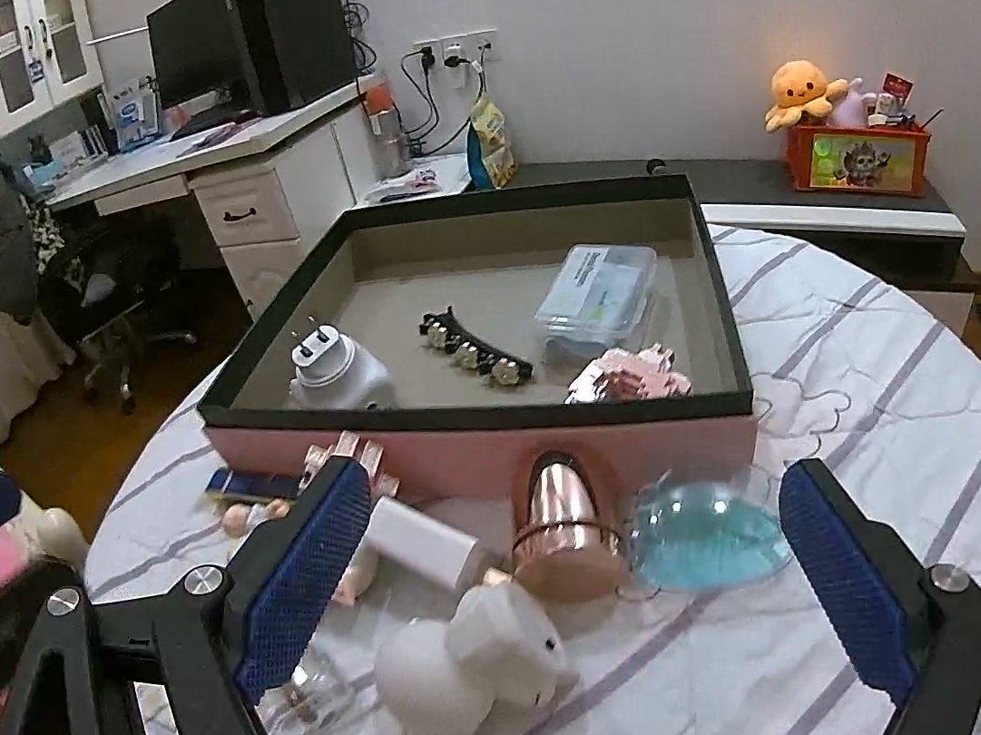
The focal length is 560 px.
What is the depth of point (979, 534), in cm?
18.8
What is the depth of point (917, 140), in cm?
104.1
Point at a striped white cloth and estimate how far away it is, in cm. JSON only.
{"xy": [715, 730], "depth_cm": 15.2}
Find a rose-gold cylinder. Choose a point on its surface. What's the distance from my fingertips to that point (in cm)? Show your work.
Where the fingertips would meet: pixel (576, 470), depth ≈ 12.9 cm
Rose-gold cylinder: pixel (569, 542), depth ≈ 19.3 cm
Forward = object depth − fingertip depth = 19.3 − 12.9 = 6.4 cm
Right of the fingertips ≈ -0.2 cm
Down from the fingertips ≈ 4.6 cm
Distance = √(forward² + right² + down²) = √(6.4² + (-0.2)² + 4.6²) = 7.9 cm
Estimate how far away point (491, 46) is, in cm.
134.9
